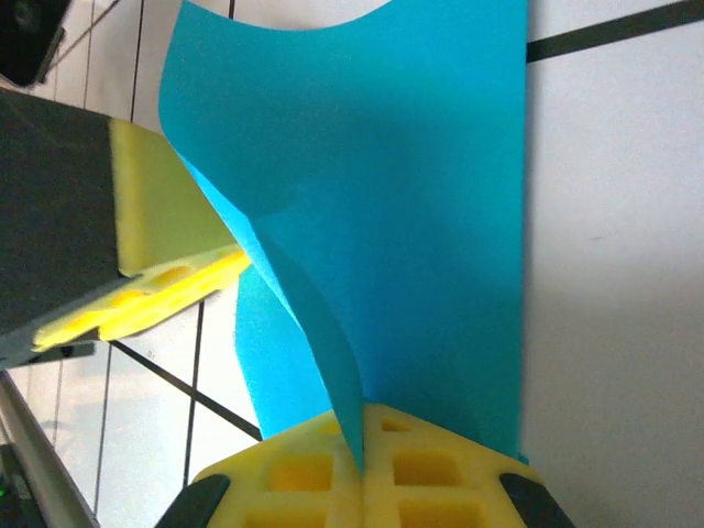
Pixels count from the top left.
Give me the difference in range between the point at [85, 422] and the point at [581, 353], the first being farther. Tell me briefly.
By about 18.7 cm.

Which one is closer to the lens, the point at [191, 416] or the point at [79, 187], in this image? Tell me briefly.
The point at [79, 187], by the look of it.

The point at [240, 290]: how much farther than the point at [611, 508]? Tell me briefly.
Something like 7.5 cm.

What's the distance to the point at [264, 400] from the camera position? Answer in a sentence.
I'd estimate 13.1 cm.

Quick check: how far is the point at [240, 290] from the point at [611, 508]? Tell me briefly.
Somewhere around 11.3 cm.

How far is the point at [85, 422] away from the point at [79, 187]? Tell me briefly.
Roughly 22.8 cm in a straight line.

